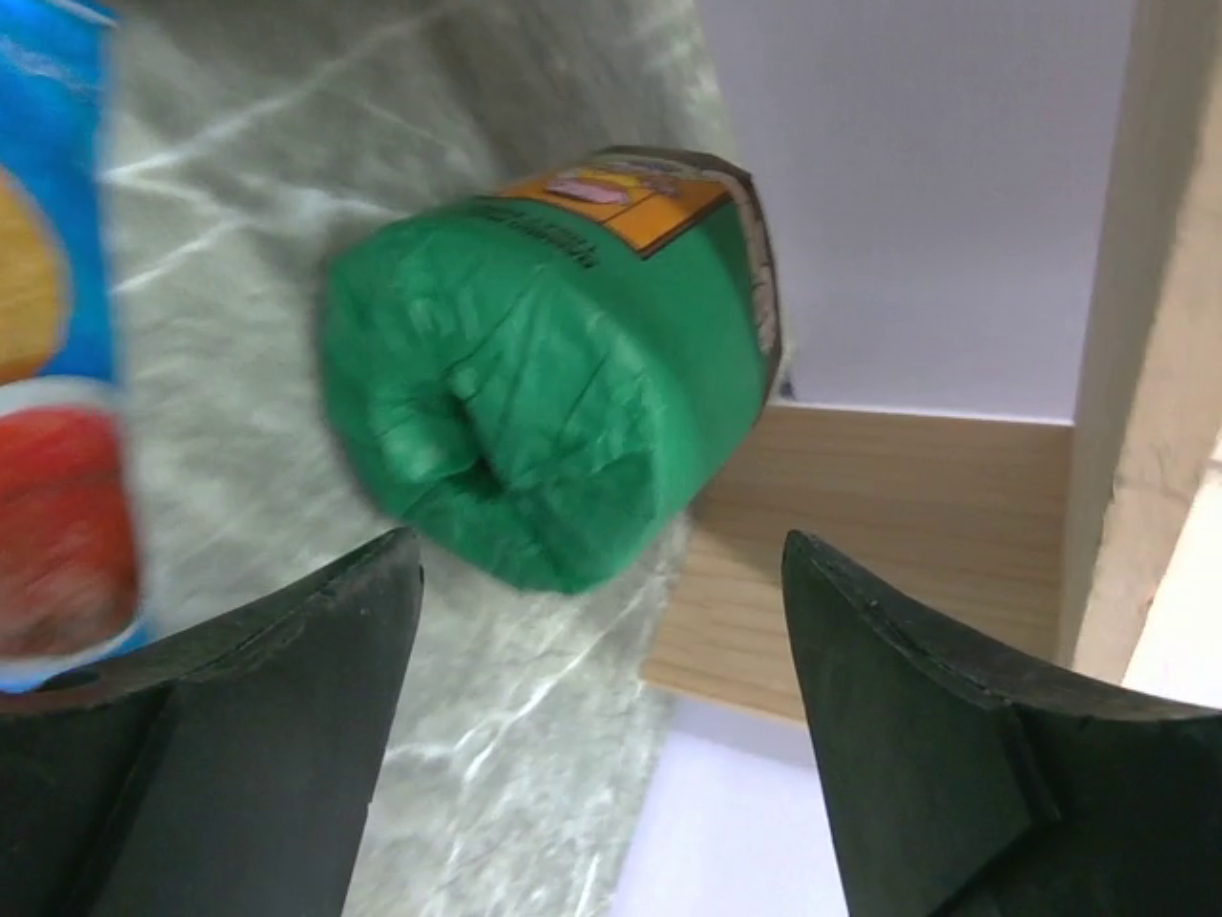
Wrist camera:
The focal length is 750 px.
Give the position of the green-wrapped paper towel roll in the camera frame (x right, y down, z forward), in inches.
(-0.6, -1.0, 6.9)

